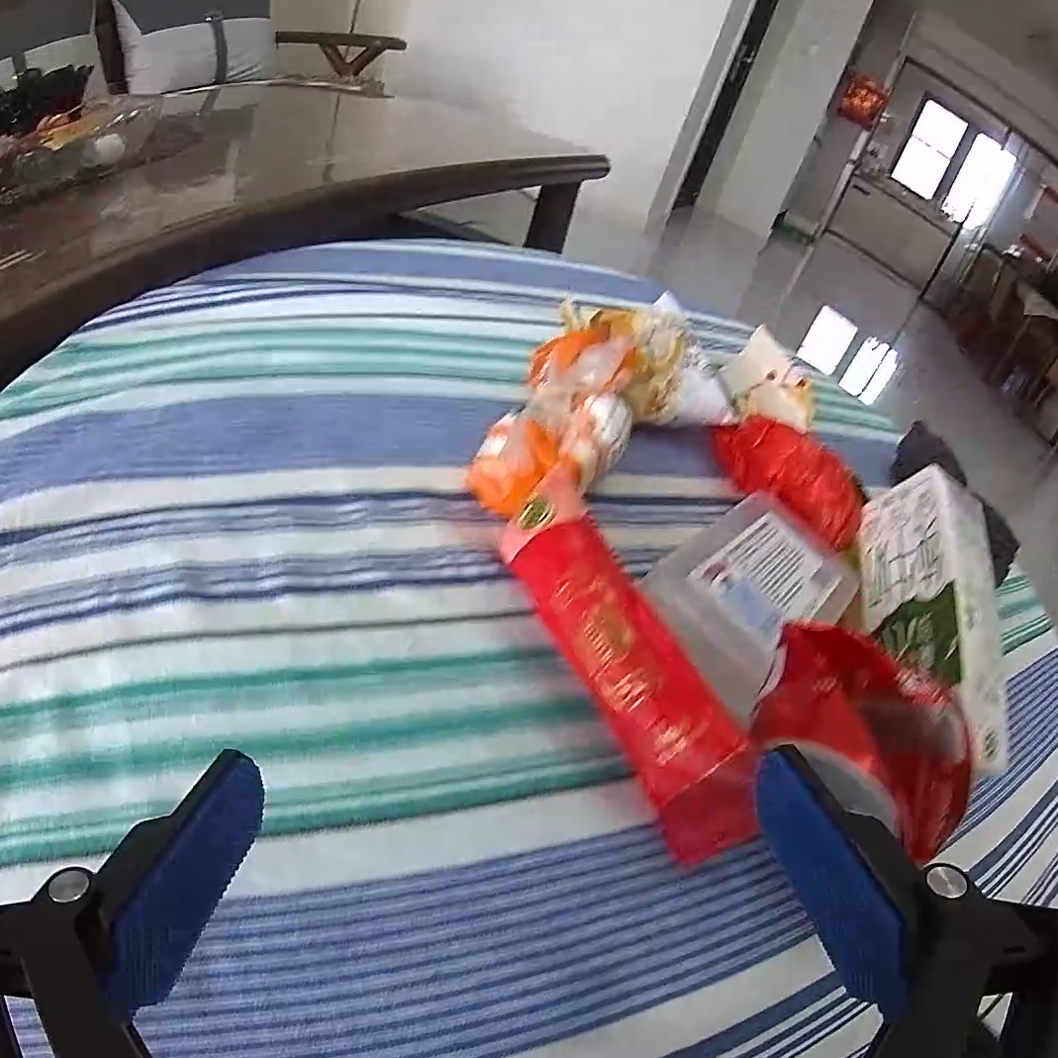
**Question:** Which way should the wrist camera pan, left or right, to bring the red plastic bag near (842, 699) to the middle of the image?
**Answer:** right

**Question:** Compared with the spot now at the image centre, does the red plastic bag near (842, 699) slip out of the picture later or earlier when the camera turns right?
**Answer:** later

